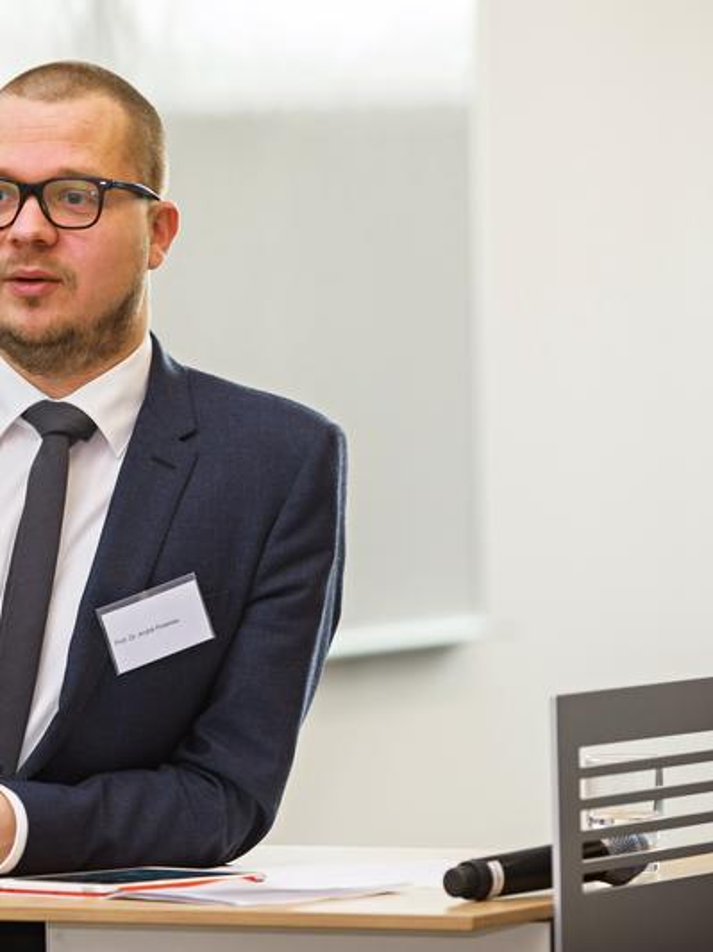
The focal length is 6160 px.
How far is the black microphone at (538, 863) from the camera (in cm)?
466.7
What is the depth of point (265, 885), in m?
4.696
